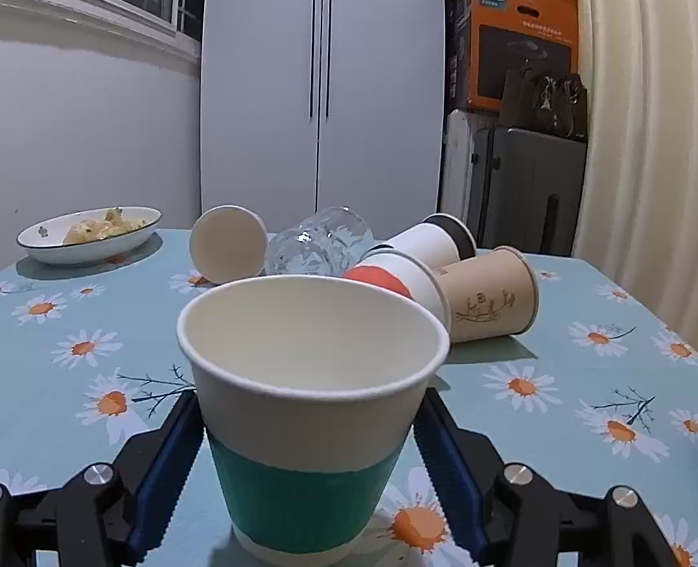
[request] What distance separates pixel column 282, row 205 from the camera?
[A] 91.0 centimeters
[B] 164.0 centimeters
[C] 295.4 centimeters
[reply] [B]
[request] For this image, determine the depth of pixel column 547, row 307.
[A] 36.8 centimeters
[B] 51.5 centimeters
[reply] [A]
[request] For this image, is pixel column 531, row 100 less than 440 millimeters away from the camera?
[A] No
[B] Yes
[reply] [A]
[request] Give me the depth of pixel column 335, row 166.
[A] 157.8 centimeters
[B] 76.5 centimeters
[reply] [A]
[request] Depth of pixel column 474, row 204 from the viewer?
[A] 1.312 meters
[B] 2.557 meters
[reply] [A]
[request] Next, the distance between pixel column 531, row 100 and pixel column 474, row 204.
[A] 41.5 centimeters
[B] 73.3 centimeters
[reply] [A]
